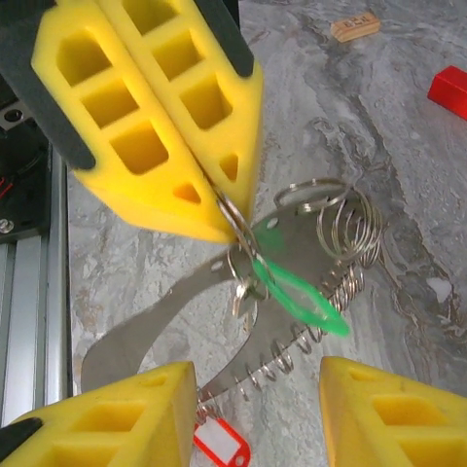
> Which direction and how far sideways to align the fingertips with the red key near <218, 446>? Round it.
1 inch left.
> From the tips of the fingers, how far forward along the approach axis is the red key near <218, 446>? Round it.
4 inches.
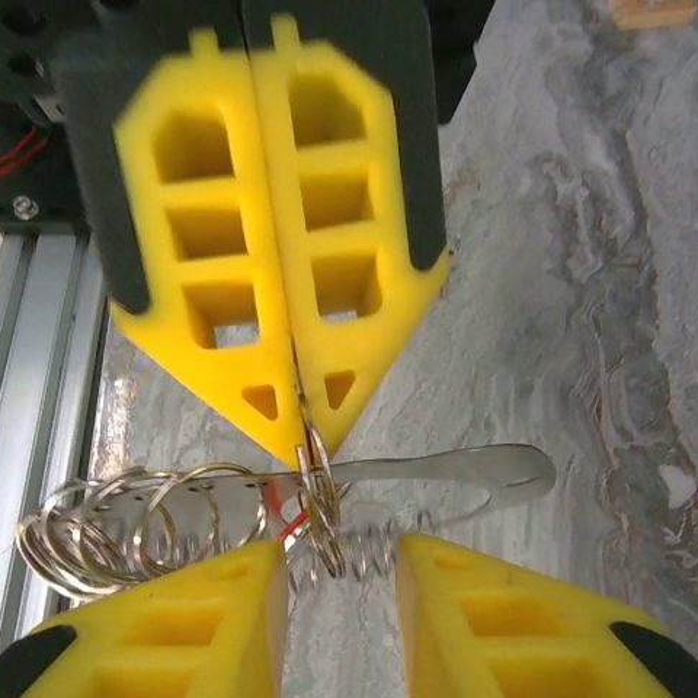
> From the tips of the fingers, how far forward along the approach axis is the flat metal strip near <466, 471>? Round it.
6 inches.
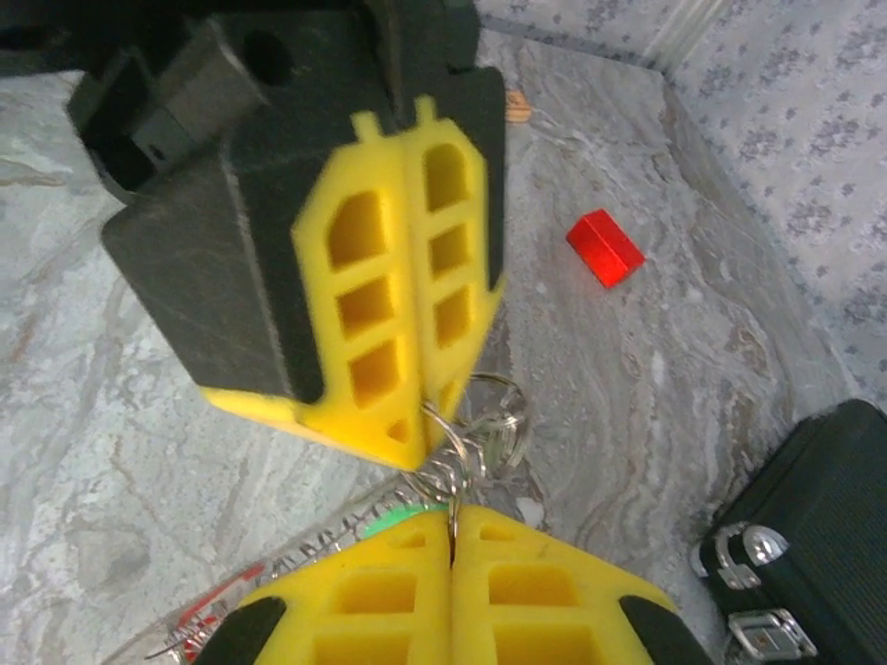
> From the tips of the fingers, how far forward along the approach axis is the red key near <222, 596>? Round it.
4 inches.
